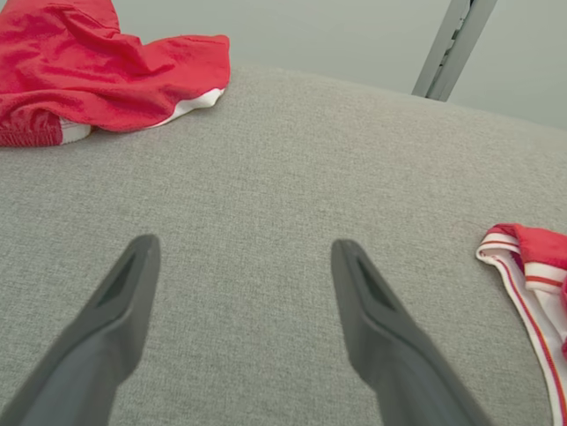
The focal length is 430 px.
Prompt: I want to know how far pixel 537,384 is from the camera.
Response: 242 mm

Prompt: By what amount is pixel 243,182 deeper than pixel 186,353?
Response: 98 mm

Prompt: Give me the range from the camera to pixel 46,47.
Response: 322 mm

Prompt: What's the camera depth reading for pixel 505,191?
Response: 374 mm

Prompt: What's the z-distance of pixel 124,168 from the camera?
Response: 289 mm

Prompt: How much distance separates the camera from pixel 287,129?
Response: 377 mm

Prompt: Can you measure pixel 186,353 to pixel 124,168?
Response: 143 mm

